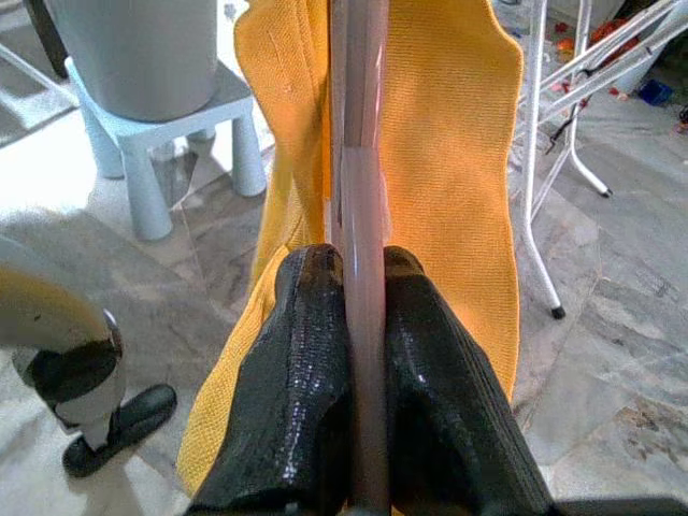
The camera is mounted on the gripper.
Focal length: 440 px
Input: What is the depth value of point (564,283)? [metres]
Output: approximately 1.123 m
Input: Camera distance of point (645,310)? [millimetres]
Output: approximately 1118 mm
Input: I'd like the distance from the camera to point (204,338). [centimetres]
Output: approximately 88.4 cm
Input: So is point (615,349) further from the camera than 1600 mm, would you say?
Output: no
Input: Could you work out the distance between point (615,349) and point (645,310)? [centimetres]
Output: approximately 17.7 cm
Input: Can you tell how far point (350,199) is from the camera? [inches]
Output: approximately 2.9 in
